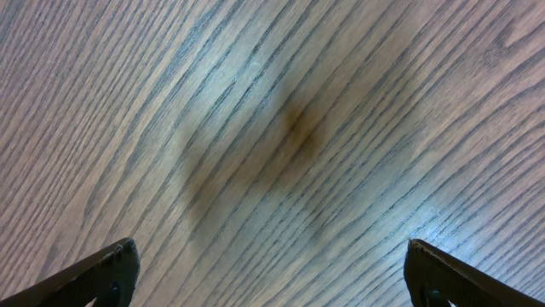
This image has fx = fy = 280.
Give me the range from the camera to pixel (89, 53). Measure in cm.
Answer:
Approximately 14.8 cm.
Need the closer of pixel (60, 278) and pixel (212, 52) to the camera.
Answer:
Pixel (60, 278).
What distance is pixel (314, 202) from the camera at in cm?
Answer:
Approximately 15.5 cm.
